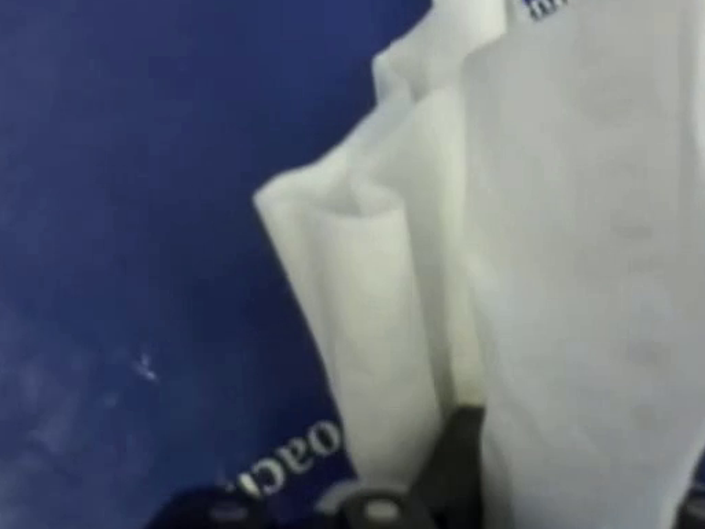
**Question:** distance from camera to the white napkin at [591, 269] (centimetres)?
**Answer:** 13.6 cm.

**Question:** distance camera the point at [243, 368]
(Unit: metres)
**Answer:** 0.166 m.

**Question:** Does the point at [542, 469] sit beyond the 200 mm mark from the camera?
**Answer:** No.

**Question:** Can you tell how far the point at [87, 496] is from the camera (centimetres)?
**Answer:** 16.3 cm.

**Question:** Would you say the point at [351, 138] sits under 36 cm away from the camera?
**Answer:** Yes.

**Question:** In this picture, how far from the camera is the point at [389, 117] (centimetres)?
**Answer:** 16.1 cm.

